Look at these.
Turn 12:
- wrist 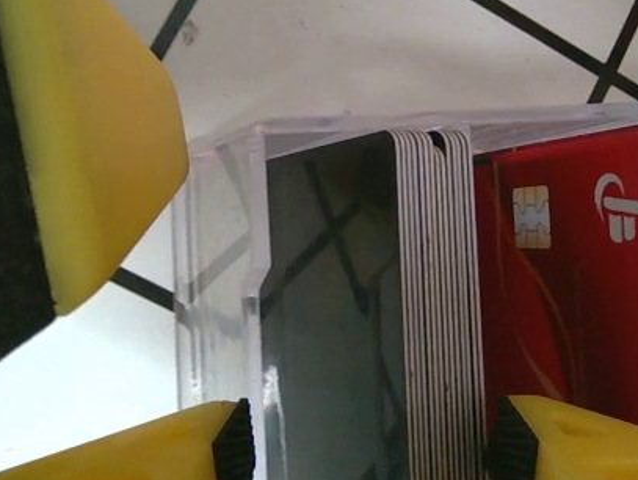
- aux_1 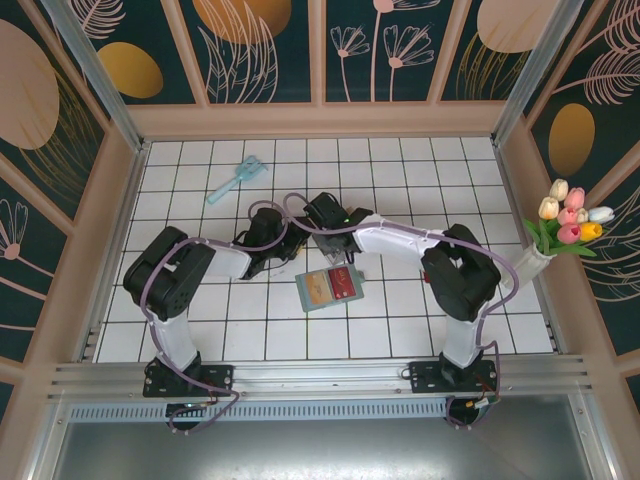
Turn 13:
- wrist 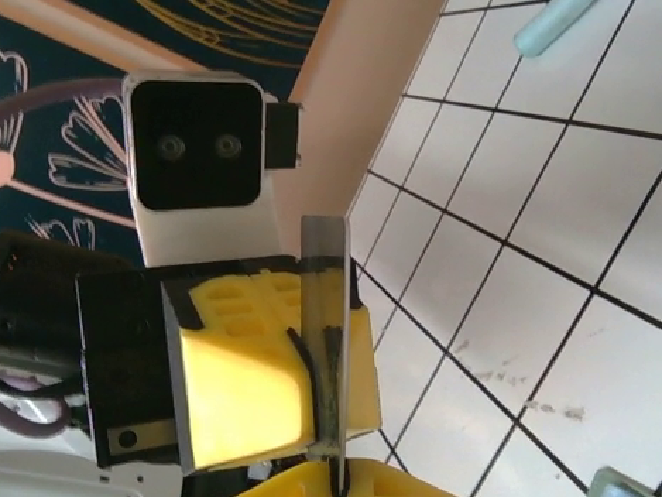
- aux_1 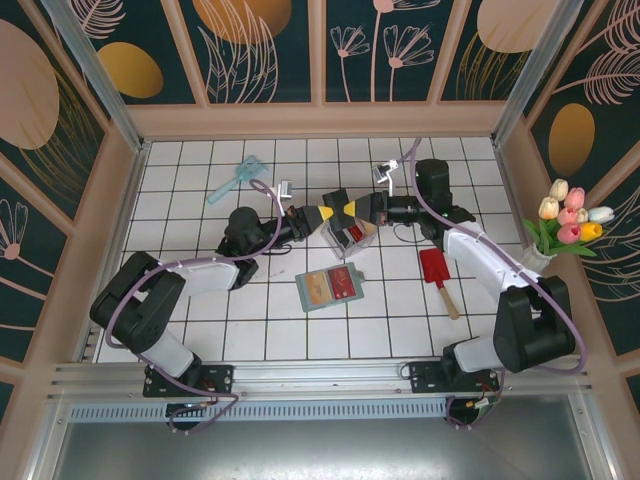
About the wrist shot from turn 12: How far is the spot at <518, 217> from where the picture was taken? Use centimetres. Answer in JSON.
{"estimate_cm": 10.2}
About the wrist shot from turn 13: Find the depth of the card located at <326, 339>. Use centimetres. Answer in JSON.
{"estimate_cm": 10.2}
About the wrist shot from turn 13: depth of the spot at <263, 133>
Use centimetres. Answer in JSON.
{"estimate_cm": 18.8}
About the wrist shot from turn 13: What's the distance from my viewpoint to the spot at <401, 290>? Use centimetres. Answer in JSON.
{"estimate_cm": 54.9}
